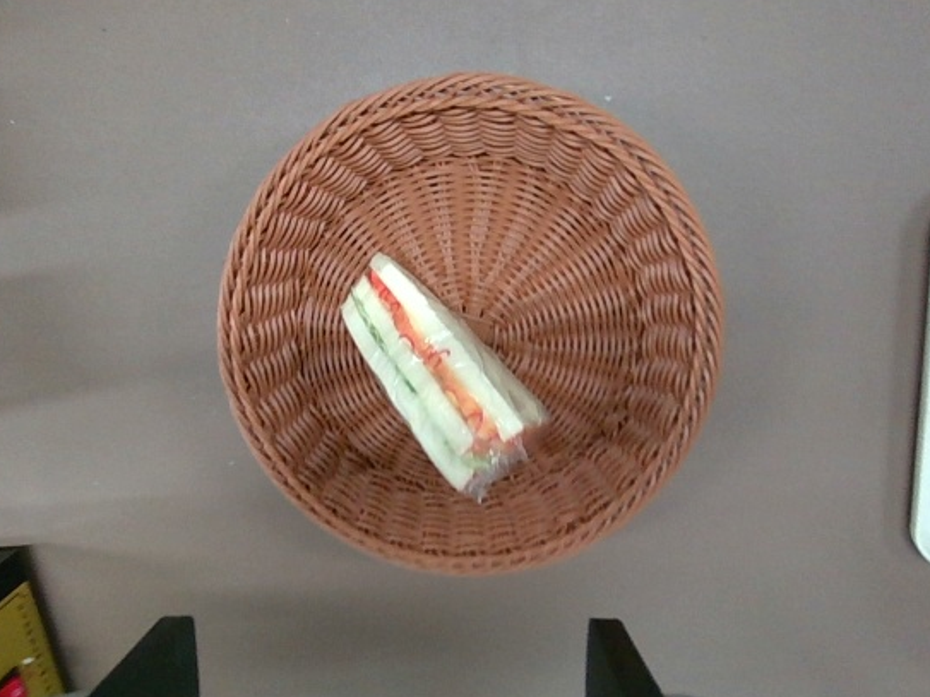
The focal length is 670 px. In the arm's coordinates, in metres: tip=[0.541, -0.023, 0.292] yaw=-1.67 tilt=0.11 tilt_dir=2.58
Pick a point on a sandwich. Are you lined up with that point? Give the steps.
Sandwich: pixel (437, 374)
Where the gripper would land: (438, 424)
Error right in the image ≈ 0.000 m
Error up in the image ≈ 0.023 m
Image right, in the arm's axes = (cos(yaw), sin(yaw)) = (cos(-1.67), sin(-1.67)) = (-0.099, -0.995)
Image up, in the arm's axes = (-sin(yaw), cos(yaw)) = (0.995, -0.099)
Move = error right × image right + error up × image up = 0.000 × (-0.099, -0.995) + 0.023 × (0.995, -0.099) = (0.023, -0.002) m
Target = tip + move = (0.541, -0.023) + (0.023, -0.002) = (0.564, -0.025) m
Length of the move = √(0.023² + (-0.002)²) = 0.023 m
Lined up (within 0.02 m)? 0.023 ≥ 0.02, so no
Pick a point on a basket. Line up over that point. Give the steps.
Basket: pixel (614, 218)
Where the gripper would land: (438, 424)
Error right in the image ≈ 0.101 m
Error up in the image ≈ 0.102 m
Image right, in the arm's axes = (cos(yaw), sin(yaw)) = (cos(-1.67), sin(-1.67)) = (-0.099, -0.995)
Image up, in the arm's axes = (-sin(yaw), cos(yaw)) = (0.995, -0.099)
Move = error right × image right + error up × image up = 0.101 × (-0.099, -0.995) + 0.102 × (0.995, -0.099) = (0.091, -0.111) m
Target = tip + move = (0.541, -0.023) + (0.091, -0.111) = (0.632, -0.134) m
Length of the move = √(0.091² + (-0.111)²) = 0.144 m
Lined up before moving (within 0.02 m)? 0.144 ≥ 0.02, so no
